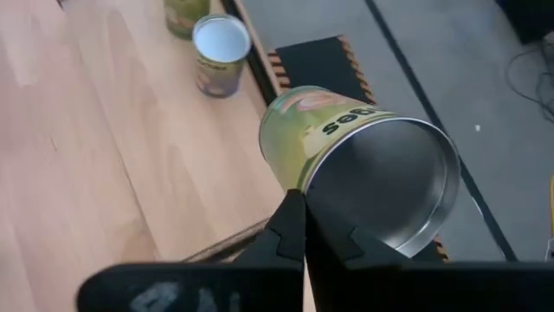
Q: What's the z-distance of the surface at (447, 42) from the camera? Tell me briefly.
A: Relative to the camera, the surface at (447, 42) sits at a depth of 169.5 centimetres.
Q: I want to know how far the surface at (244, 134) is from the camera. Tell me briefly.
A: Relative to the camera, the surface at (244, 134) sits at a depth of 41.5 centimetres.
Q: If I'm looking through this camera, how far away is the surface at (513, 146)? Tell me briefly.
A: Looking through the camera, the surface at (513, 146) is about 161.6 centimetres away.
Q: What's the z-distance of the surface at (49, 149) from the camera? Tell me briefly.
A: Looking through the camera, the surface at (49, 149) is about 38.4 centimetres away.
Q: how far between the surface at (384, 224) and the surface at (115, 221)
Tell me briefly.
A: Measured in 3D, the distance from the surface at (384, 224) to the surface at (115, 221) is 37.0 centimetres.
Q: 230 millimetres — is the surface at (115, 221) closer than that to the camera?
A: No.
